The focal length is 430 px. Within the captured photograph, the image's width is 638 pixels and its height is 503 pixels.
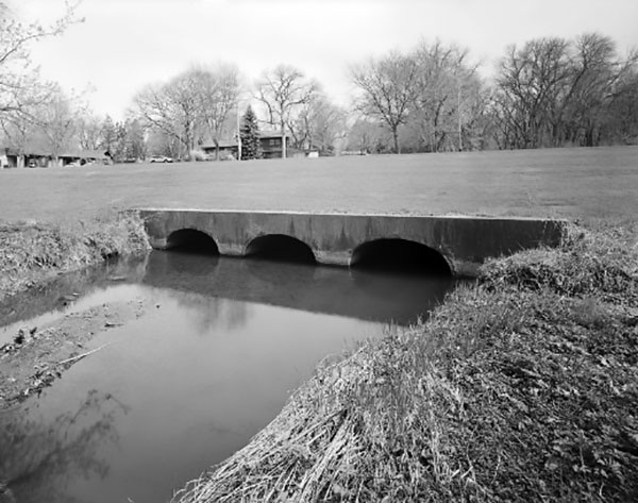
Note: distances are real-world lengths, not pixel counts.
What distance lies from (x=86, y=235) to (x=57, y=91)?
4900mm

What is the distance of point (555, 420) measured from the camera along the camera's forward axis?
11.2 ft

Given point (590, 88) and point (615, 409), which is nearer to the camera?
point (615, 409)

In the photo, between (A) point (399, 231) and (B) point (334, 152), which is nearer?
(A) point (399, 231)

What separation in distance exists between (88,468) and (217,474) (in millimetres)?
1782

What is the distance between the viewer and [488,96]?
160ft

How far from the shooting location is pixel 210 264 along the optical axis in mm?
14531

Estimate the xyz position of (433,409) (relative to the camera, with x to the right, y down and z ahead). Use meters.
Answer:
(0.97, 1.34, 3.65)

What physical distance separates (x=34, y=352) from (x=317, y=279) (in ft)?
23.4

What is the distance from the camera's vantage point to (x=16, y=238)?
1155cm

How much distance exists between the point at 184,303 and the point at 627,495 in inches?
357

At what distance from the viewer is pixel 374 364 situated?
4.64 m

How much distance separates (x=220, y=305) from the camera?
10.1m

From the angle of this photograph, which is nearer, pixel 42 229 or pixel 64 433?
pixel 64 433

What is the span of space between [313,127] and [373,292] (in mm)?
59897

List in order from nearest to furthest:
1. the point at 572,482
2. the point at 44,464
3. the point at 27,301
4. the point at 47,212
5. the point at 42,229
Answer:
the point at 572,482, the point at 44,464, the point at 27,301, the point at 42,229, the point at 47,212

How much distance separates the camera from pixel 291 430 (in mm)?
3592

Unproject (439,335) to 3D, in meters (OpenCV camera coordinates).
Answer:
(1.50, 1.04, 5.36)

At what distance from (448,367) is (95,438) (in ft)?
12.7

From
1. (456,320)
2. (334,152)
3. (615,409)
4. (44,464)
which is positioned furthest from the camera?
(334,152)

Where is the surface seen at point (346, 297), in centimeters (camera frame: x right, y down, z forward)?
(67, 112, 1059)

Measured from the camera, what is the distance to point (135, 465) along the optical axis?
4.20m

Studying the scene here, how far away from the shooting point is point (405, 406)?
141 inches
